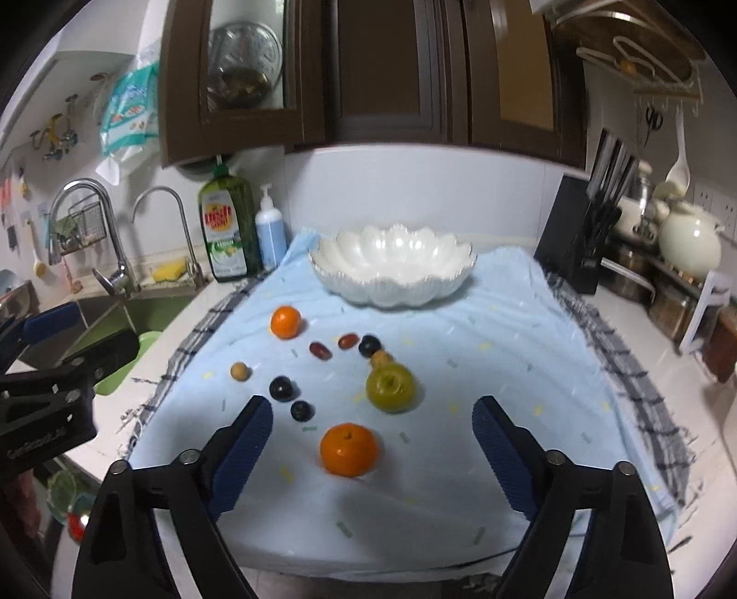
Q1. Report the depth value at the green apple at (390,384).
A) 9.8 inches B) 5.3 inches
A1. A) 9.8 inches

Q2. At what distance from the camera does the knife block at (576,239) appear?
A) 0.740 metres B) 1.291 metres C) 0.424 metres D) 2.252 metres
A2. C) 0.424 metres

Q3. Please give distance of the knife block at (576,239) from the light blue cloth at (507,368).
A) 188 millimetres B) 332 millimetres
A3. B) 332 millimetres

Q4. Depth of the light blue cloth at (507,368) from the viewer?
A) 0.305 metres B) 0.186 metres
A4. A) 0.305 metres

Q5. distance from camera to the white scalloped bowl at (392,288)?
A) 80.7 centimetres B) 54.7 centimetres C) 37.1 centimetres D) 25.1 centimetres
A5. C) 37.1 centimetres

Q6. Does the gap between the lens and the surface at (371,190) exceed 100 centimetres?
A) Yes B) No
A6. B) No

